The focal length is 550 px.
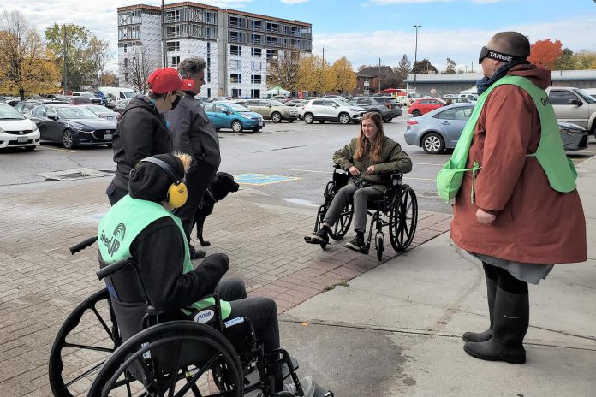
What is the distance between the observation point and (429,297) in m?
4.65

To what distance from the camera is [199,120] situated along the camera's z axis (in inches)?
202

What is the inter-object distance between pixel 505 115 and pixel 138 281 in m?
2.13

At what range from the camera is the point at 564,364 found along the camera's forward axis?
3.43 m

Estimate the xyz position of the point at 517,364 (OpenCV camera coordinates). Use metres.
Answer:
(1.37, 1.03, 3.44)

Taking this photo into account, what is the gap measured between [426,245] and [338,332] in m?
2.64

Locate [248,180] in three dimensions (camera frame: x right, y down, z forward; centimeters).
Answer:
(-103, -39, 1157)

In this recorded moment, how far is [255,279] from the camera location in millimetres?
5094

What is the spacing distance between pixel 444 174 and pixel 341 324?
1394 millimetres

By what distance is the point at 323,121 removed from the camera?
3422 centimetres

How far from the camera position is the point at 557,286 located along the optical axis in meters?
4.88

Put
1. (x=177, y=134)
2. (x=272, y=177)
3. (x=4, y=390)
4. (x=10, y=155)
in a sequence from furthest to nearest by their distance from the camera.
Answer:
(x=10, y=155)
(x=272, y=177)
(x=177, y=134)
(x=4, y=390)

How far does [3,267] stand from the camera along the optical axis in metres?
5.38

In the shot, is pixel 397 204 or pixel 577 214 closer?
pixel 577 214

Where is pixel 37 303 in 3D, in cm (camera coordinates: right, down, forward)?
(-211, 85, 446)

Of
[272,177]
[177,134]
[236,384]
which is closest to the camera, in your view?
[236,384]

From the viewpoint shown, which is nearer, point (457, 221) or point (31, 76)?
point (457, 221)

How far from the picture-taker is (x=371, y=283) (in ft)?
16.3

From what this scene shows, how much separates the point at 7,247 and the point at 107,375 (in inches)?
179

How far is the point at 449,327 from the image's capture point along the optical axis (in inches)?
159

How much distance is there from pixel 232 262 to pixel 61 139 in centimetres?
1449

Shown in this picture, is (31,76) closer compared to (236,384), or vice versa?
(236,384)

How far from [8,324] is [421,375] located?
9.71ft
